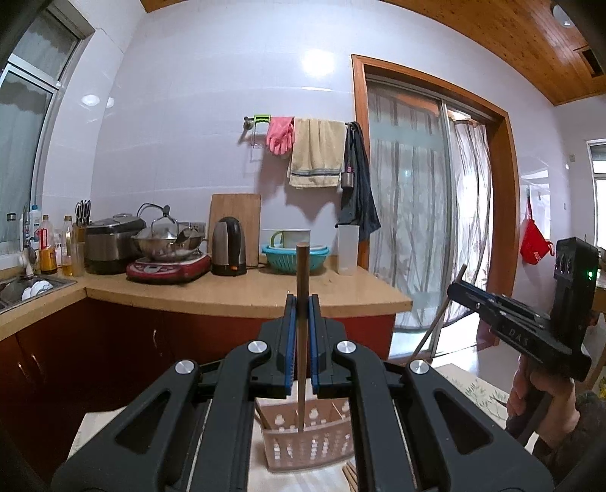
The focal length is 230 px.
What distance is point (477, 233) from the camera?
152.2cm

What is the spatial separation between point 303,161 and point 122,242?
910mm

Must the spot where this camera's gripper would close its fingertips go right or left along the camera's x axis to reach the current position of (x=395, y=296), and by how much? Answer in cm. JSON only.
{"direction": "right", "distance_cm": 29.6}

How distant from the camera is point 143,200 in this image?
1.085 meters

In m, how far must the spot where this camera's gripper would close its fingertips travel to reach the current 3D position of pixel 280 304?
0.515

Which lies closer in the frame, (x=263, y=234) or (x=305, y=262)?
(x=305, y=262)

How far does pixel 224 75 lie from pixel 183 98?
27.8 cm

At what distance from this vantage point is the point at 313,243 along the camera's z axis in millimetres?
1193

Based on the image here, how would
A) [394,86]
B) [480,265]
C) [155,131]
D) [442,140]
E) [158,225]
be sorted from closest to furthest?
1. [158,225]
2. [155,131]
3. [394,86]
4. [442,140]
5. [480,265]

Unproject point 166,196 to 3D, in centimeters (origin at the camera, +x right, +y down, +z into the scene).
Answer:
(-74.4, -26.3, 109.8)

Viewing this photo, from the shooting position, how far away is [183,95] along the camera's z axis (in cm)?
104.9

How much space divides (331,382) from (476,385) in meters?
0.681

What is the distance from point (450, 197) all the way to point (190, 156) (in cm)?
167.1

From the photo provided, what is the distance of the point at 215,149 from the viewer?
1.103 metres

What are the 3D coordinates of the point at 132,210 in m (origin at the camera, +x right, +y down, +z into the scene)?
(-0.988, -0.196, 1.082)

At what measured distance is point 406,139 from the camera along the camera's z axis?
1399 millimetres

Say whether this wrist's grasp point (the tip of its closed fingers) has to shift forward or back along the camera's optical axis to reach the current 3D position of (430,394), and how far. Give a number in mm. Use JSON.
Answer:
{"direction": "back", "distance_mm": 81}

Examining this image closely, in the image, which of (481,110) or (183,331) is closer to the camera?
(183,331)

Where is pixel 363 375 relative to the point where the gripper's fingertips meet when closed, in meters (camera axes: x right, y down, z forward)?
(0.019, 0.005, -0.069)

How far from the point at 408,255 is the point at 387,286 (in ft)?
2.514

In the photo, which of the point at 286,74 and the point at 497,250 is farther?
the point at 497,250

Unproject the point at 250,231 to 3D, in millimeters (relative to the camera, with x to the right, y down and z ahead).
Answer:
(-251, -62, 1100)

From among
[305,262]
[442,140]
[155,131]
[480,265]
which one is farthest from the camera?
[480,265]

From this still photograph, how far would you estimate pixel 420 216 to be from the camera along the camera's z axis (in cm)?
143.8

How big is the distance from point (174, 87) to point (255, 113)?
0.600 meters

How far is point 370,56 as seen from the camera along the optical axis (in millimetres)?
1122

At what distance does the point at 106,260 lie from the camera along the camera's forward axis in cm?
71.2
